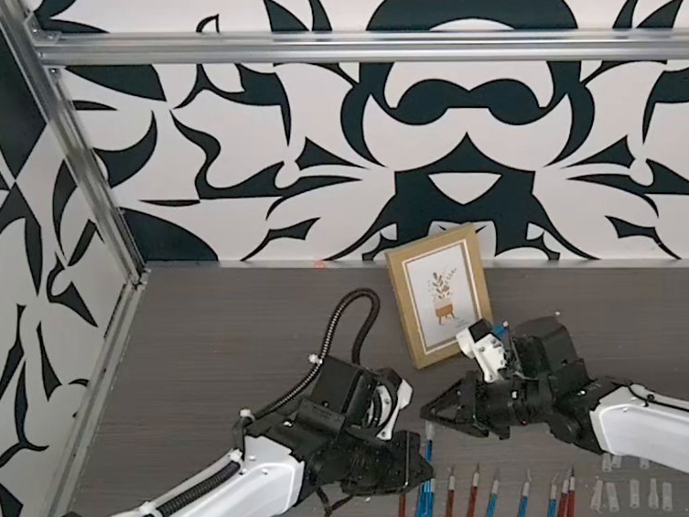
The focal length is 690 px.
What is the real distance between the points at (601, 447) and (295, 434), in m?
0.312
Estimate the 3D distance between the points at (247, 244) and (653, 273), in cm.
73.1
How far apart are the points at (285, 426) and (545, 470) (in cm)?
44.8
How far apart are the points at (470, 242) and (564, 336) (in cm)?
33.0
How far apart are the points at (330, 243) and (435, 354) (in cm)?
31.0
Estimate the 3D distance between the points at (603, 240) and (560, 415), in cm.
57.8
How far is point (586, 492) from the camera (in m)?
0.957
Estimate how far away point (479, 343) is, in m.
0.881
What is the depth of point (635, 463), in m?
0.982
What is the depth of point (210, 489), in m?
0.543
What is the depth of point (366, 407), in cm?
72.5
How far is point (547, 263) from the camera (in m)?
1.266
